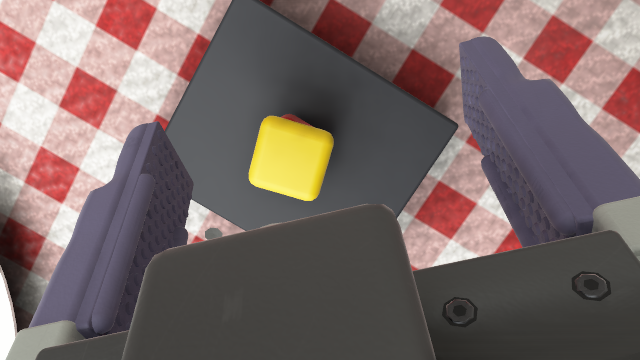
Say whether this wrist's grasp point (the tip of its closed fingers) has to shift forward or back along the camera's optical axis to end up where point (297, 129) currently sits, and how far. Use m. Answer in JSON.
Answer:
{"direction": "forward", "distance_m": 0.043}

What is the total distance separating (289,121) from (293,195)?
0.032m

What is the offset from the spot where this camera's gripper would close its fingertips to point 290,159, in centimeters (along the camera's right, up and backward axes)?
(-1.1, -1.1, -4.5)

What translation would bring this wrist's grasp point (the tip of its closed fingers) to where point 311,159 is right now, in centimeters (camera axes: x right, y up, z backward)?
(-0.2, -1.1, -4.5)

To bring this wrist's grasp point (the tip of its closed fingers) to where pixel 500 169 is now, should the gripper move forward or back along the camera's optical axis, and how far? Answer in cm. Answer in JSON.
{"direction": "back", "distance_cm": 2.7}

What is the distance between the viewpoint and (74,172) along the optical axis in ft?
0.901

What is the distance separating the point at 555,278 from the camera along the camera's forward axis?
0.221 ft

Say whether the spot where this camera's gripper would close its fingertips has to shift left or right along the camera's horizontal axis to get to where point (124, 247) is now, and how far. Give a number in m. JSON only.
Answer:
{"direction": "left", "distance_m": 0.044}

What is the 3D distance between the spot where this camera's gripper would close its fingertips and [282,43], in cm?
7.8

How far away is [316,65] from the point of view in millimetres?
222

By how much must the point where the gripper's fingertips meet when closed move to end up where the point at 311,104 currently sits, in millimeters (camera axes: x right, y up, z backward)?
(-2, 16, -70)

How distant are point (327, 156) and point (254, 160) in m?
0.031

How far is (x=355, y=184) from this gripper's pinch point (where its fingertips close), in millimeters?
82

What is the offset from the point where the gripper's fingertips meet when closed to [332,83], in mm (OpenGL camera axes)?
(8, 25, -67)

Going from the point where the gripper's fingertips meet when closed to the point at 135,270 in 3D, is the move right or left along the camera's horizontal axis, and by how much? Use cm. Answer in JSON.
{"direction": "left", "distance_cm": 4.4}

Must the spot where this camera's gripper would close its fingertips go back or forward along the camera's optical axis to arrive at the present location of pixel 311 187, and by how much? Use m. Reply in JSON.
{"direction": "forward", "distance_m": 0.048}

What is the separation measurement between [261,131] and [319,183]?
33mm

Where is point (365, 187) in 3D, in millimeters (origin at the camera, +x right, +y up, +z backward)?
(22, -4, -234)

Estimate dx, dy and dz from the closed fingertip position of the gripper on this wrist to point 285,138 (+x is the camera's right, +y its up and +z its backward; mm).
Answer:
(-13, -3, -44)

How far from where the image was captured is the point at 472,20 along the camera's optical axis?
0.801 ft
